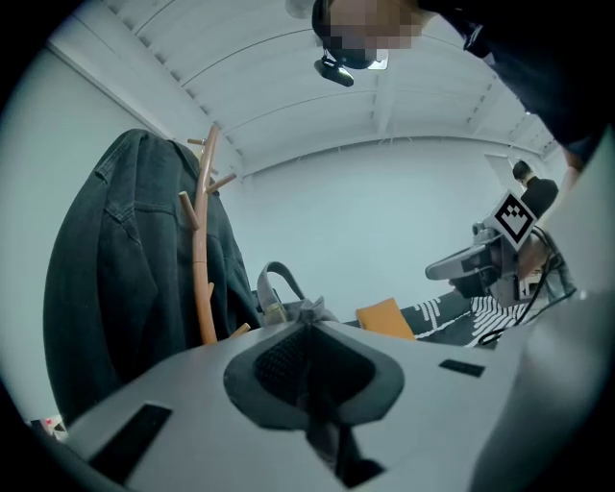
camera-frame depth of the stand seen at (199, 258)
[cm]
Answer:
~28.3 cm.
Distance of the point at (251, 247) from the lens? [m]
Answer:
~1.817 m.
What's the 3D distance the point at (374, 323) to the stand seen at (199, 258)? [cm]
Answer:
~146.6 cm.
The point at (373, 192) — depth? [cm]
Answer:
~162.7 cm.
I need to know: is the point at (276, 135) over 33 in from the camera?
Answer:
Yes.
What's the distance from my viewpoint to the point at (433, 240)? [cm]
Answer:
~137.9 cm.
